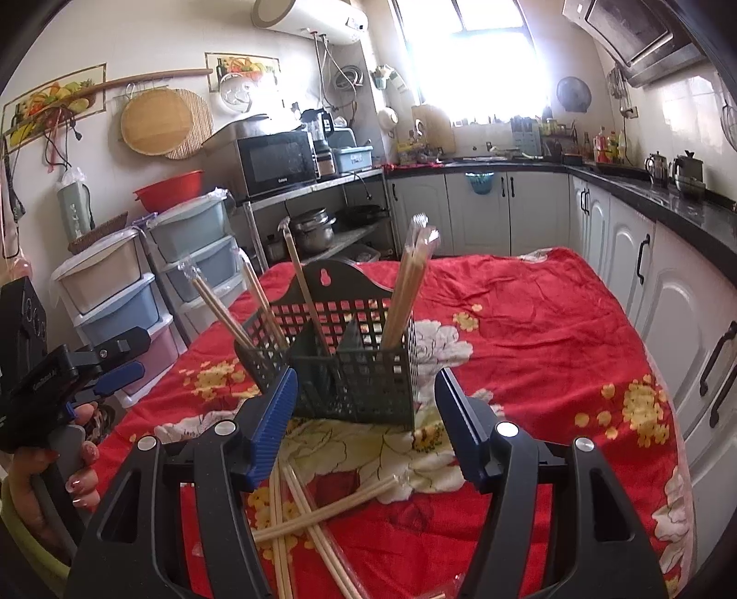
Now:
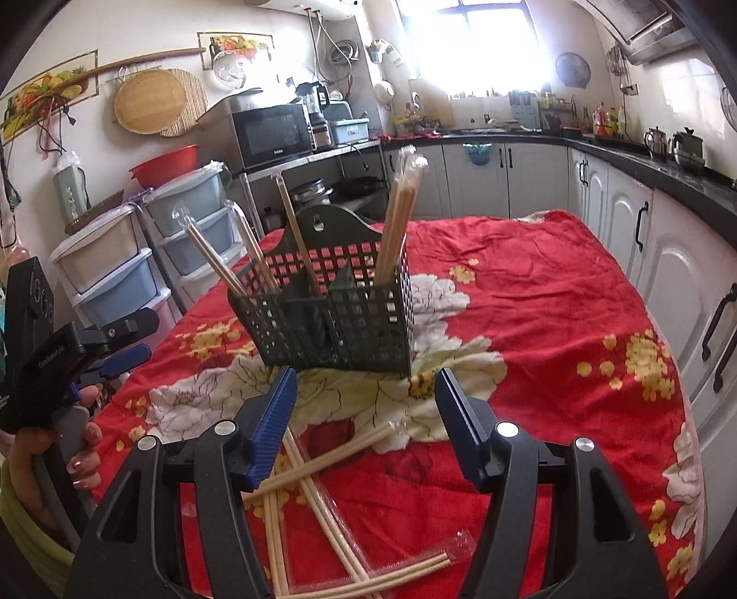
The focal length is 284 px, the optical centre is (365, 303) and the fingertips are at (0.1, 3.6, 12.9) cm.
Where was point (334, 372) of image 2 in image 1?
[340, 423]
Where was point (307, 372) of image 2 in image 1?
[313, 422]
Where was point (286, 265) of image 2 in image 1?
[292, 315]
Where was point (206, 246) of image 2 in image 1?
[211, 297]
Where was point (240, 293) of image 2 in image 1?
[247, 345]
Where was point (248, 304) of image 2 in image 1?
[255, 356]
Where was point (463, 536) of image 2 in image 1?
[461, 579]
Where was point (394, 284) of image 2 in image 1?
[401, 348]
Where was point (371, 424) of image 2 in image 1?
[376, 476]
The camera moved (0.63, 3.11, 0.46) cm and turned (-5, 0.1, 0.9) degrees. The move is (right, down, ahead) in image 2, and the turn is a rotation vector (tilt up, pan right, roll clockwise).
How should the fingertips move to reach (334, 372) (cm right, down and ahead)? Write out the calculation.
In image 1: (340, 423)
Lens distortion: too large to triangulate
Depth by eye ~ 27.7 cm
Right of the camera ~ -3.2 cm
Down from the camera ~ 6.9 cm
From the fingertips = (right, down, depth) - fingertips = (-3.2, 6.9, 27.7) - (0.1, 3.6, 12.9) = (-3.3, 3.3, 14.8) cm
Between the fingers? no
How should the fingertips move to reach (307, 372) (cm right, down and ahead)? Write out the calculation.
In image 1: (313, 422)
Lens distortion: too large to triangulate
Depth by eye ~ 28.6 cm
Right of the camera ~ -6.2 cm
Down from the camera ~ 7.2 cm
From the fingertips = (right, down, depth) - fingertips = (-6.2, 7.2, 28.6) - (0.1, 3.6, 12.9) = (-6.3, 3.6, 15.7) cm
Between the fingers? no
